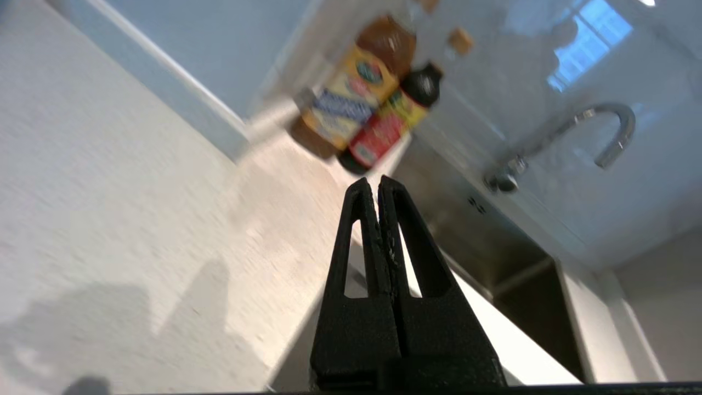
Next: point (230,199) or point (289,127), which is closer to the camera?
point (230,199)
I'd like the distance from the camera to the can. Report lengths in inches. Leave out the unit. If something is missing from the image, reply 'unknown'.
unknown
What distance separates the faucet from the camera, in inches? Leave out the unit. If something is missing from the image, reply 'unknown'.
32.0
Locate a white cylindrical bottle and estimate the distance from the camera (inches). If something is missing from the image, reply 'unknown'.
unknown
Estimate the camera's range to point (313,50). Report lengths in inches. Leave out the unit.
15.9
Who's farther from the camera here, the countertop at pixel (109,208) or point (524,348)? If something is missing from the image, reply 'unknown'.
point (524,348)
